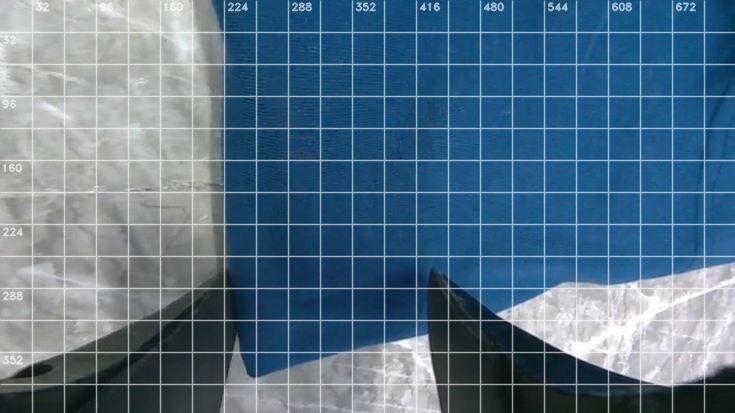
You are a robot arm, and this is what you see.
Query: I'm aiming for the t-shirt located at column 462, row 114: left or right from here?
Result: Right.
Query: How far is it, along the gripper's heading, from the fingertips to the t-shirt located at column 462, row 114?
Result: 39 mm.
